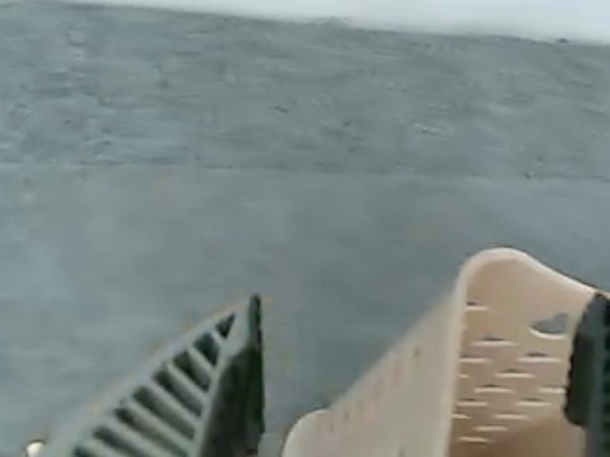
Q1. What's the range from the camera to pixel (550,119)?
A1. 470 millimeters.

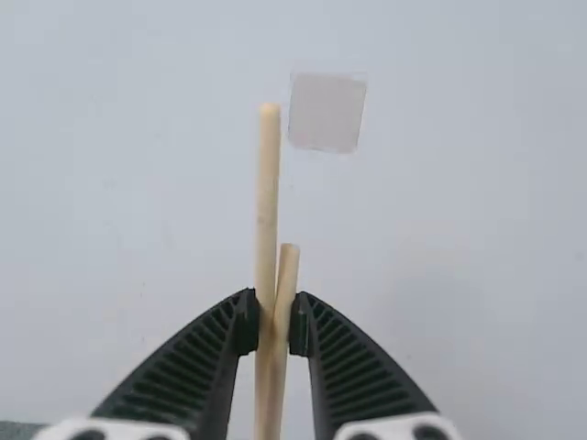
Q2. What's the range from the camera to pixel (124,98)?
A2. 339 millimeters.

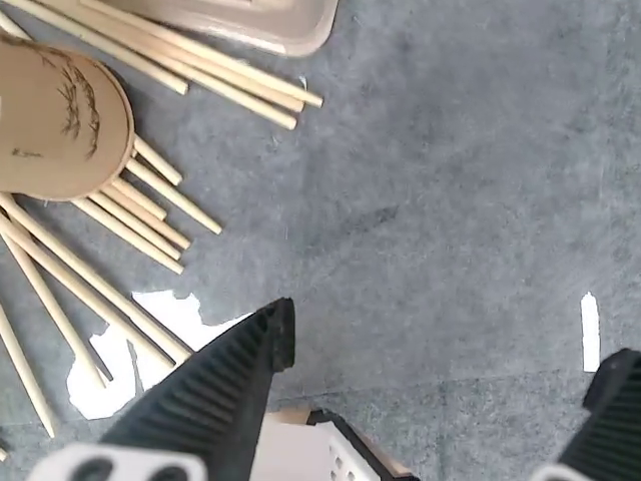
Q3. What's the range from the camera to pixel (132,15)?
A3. 224 millimeters.

